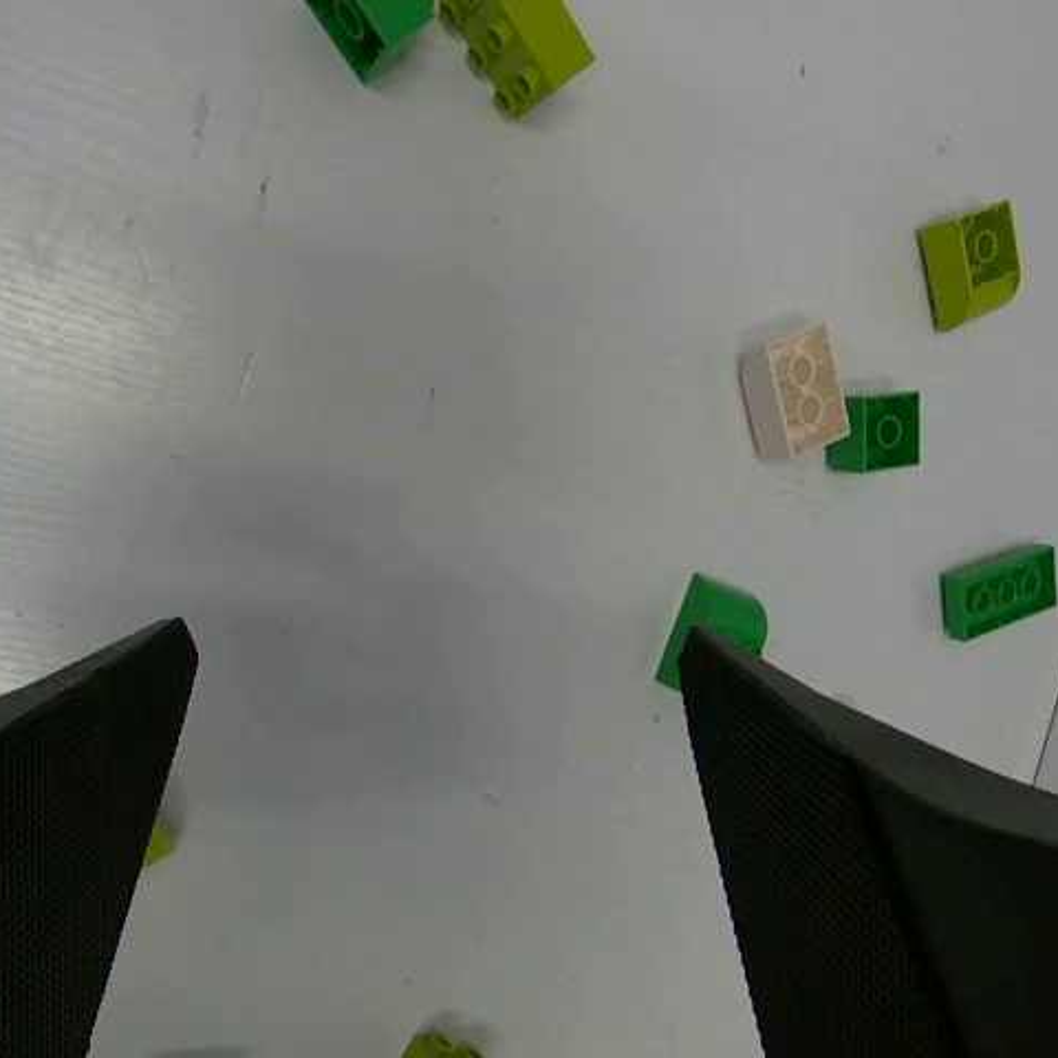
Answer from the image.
Q1. If the green lego at (970, 252) slid sideways at a constant speed, which way, right or left, would get it out of the photo later? Return JSON.
A1. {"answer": "left"}

Q2. Which side should I shove the green lego at (970, 252) from, left or right, so it slides out of the frame across the more distant side edge? Return JSON.
A2. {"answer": "right"}

